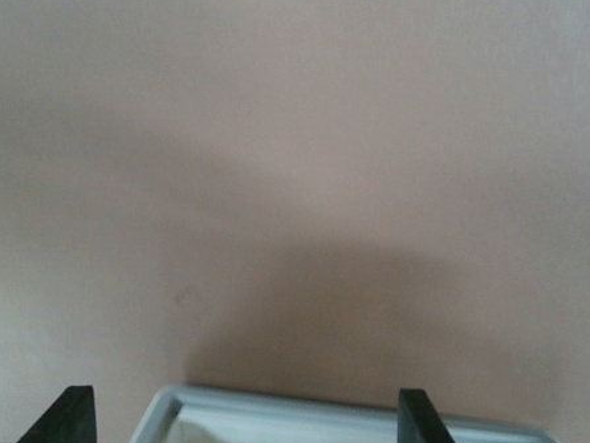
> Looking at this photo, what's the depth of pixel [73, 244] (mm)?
Roughly 360 millimetres.
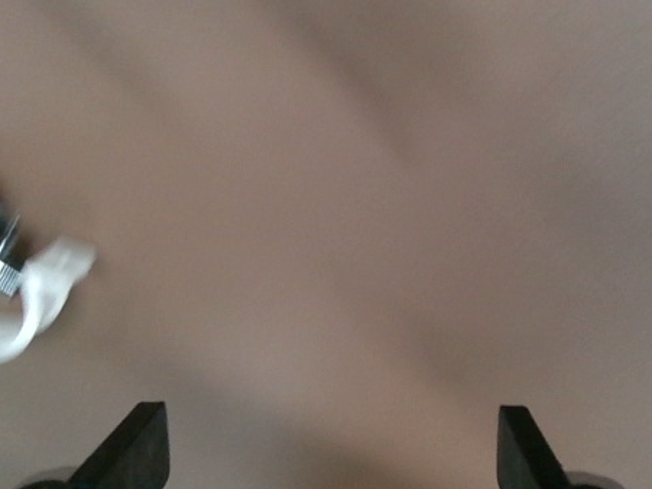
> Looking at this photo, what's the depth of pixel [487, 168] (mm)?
Roughly 221 millimetres.
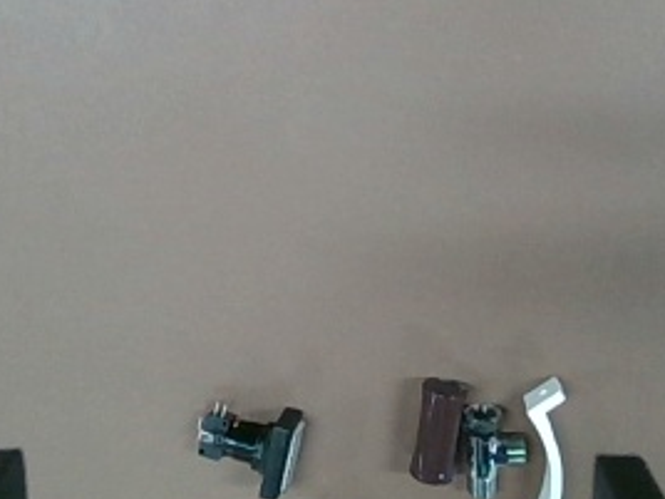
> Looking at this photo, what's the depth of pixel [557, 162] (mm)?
Roughly 600 millimetres.
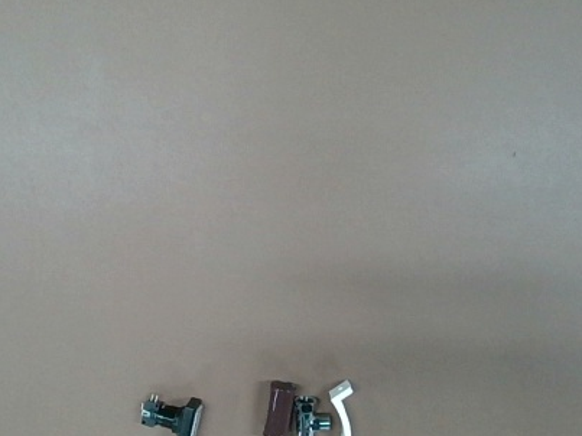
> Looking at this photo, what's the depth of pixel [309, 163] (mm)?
Roughly 614 millimetres.
